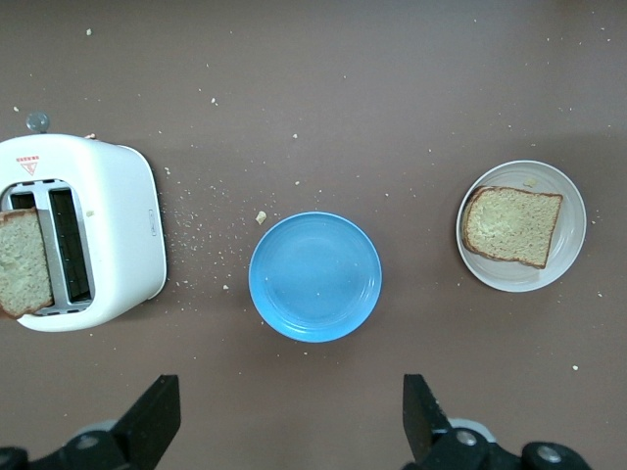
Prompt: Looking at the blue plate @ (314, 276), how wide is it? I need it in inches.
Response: 7.8 in

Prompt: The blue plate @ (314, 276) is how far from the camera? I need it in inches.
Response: 23.0 in

